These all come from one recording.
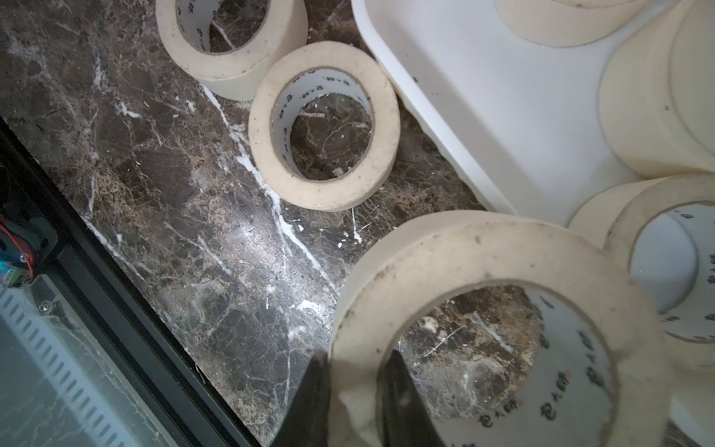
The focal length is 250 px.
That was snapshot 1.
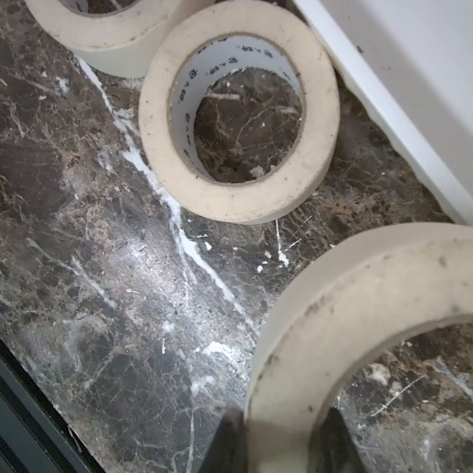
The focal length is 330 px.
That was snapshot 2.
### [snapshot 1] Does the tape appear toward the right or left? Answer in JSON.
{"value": "left"}

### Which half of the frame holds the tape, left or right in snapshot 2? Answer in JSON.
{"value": "left"}

